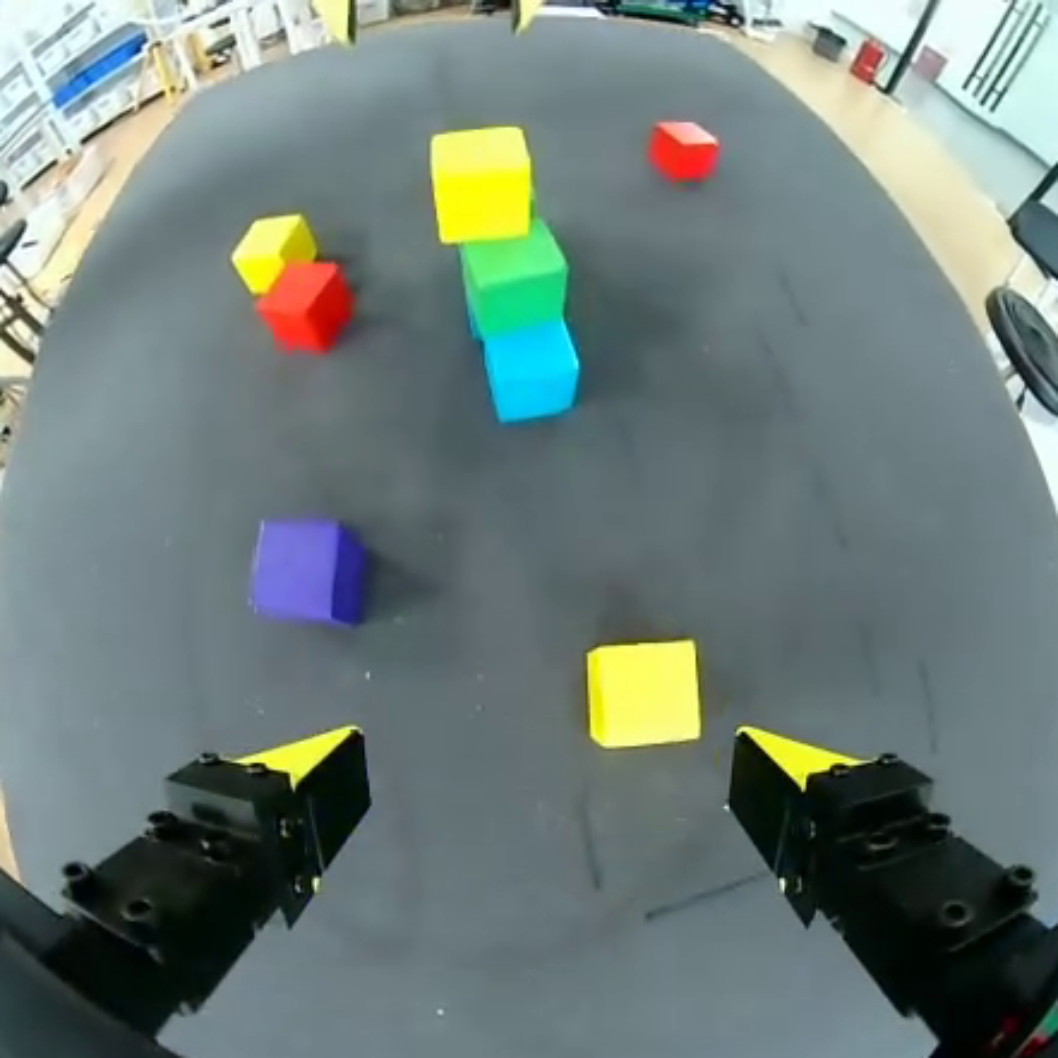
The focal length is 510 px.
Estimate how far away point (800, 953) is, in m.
0.149
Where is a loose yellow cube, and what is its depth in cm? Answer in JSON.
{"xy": [646, 692], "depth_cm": 14.2}
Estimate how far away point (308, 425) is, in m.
0.188
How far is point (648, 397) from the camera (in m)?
0.202
